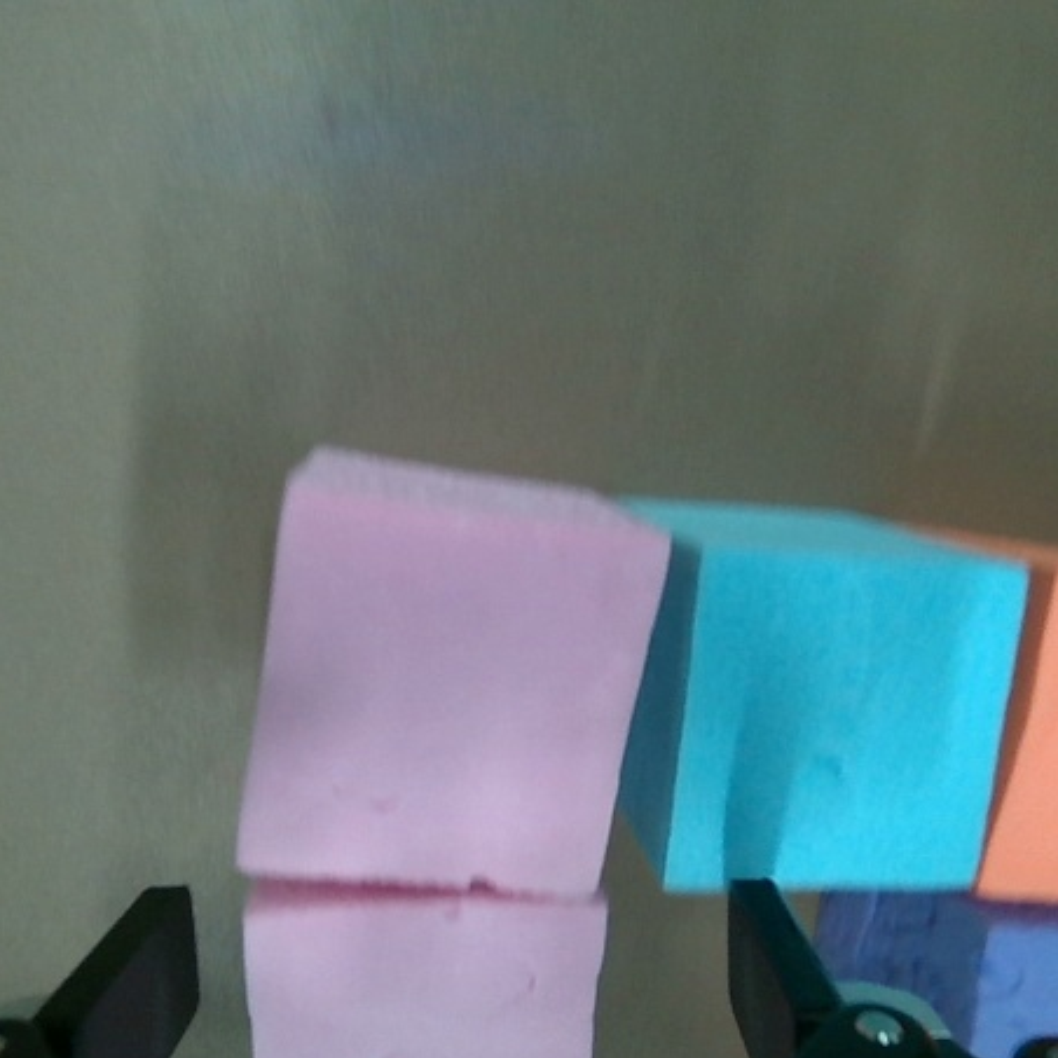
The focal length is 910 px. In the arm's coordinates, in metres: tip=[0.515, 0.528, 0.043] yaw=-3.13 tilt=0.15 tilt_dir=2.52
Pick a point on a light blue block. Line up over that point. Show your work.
Light blue block: pixel (825, 705)
Where the gripper would land: (465, 895)
Offset right in the image ≈ 0.059 m
Offset up in the image ≈ 0.038 m
Image right, in the arm's axes = (cos(yaw), sin(yaw)) = (cos(-3.13), sin(-3.13)) = (-1.000, -0.012)
Image up, in the arm's axes = (-sin(yaw), cos(yaw)) = (0.012, -1.000)
Move = offset right × image right + offset up × image up = 0.059 × (-1.000, -0.012) + 0.038 × (0.012, -1.000) = (-0.059, -0.039) m
Goal = tip + move = (0.515, 0.528) + (-0.059, -0.039) = (0.456, 0.489) m
Length of the move = √((-0.059)² + (-0.039)²) = 0.071 m
Lined up to begin with (within 0.02 m)? 0.071 ≥ 0.02, so no
